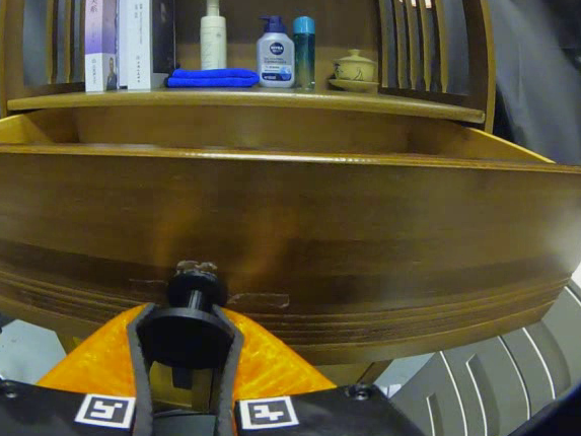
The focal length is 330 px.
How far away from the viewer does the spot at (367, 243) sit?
Around 15.5 centimeters.
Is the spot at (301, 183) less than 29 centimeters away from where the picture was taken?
Yes.
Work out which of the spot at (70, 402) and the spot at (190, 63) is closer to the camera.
The spot at (70, 402).
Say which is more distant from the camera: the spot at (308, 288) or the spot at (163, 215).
The spot at (308, 288).
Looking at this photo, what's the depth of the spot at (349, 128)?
Around 38.1 centimeters.
